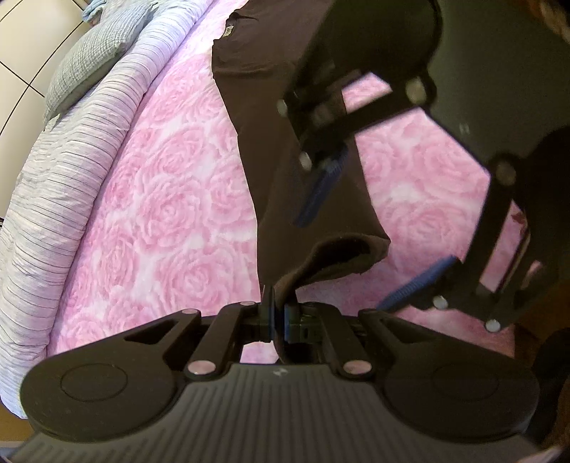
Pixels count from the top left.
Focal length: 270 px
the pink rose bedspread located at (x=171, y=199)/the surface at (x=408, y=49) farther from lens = pink rose bedspread located at (x=171, y=199)
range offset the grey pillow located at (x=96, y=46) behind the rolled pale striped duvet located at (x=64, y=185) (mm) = 70
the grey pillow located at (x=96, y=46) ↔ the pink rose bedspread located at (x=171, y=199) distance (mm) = 548
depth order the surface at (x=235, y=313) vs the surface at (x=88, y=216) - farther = surface at (x=88, y=216)
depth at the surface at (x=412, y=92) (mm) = 71
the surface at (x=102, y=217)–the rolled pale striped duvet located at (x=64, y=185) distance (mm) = 104
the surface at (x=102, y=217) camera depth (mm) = 430
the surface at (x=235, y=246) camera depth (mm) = 317
